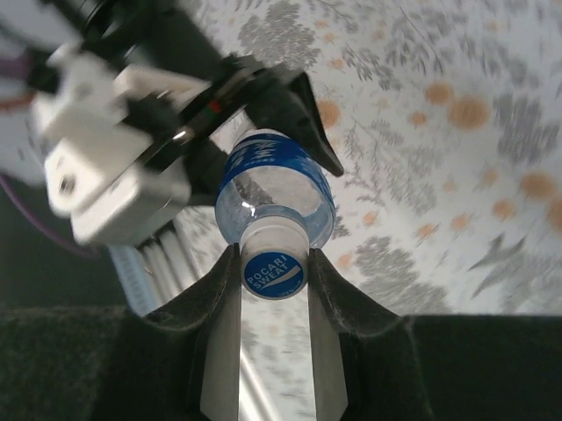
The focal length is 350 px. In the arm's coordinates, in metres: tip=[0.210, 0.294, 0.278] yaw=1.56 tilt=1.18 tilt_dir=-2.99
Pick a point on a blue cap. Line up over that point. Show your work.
Blue cap: at (273, 274)
Spot straight below the gripper: (278, 253)
Gap right in the image ≈ 0.001 m
Gap up in the image ≈ -0.010 m
Image right, in the arm's axes = (cos(yaw), sin(yaw)) = (cos(1.56), sin(1.56)) = (0.011, 1.000)
Image up, in the arm's axes = (-sin(yaw), cos(yaw)) = (-1.000, 0.011)
Move = gap right * image right + gap up * image up = 0.001 * (0.011, 1.000) + (-0.010) * (-1.000, 0.011) = (0.010, 0.001) m
New position = tip + move = (0.210, 0.294) + (0.010, 0.001) = (0.220, 0.295) m
Length of the move = sqrt(0.010^2 + 0.001^2) = 0.010 m
Already lined up (within 0.02 m)? 0.010 < 0.02, so yes
